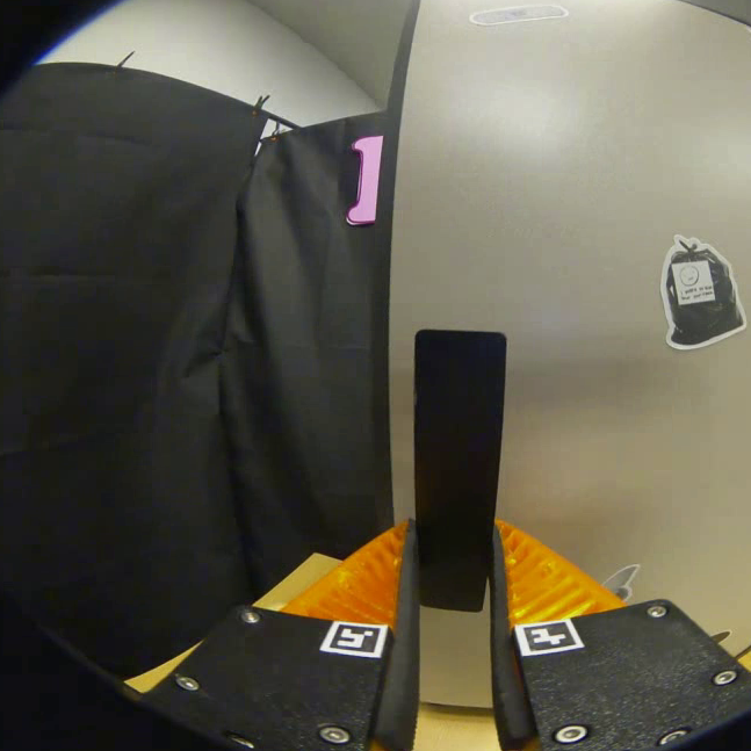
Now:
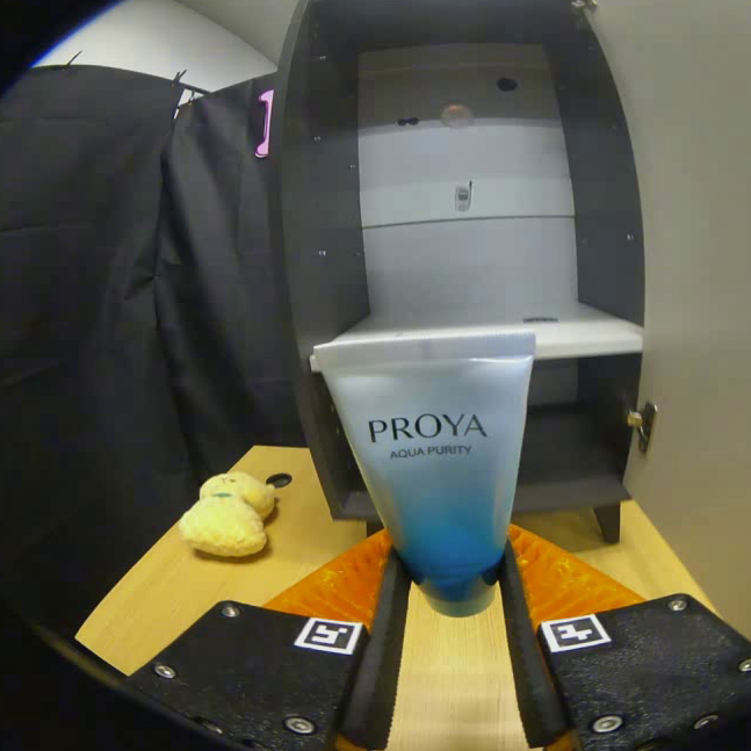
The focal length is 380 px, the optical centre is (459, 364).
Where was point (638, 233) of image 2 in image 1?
hidden
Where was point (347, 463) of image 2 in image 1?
hidden
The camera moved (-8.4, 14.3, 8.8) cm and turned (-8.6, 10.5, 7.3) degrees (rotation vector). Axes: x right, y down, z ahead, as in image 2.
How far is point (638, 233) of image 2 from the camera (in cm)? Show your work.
In image 1: hidden, so can't triangulate
Depth by eye ≈ 34.8 cm
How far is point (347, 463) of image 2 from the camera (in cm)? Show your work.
In image 1: hidden, so can't triangulate
Depth by eye ≈ 43.3 cm
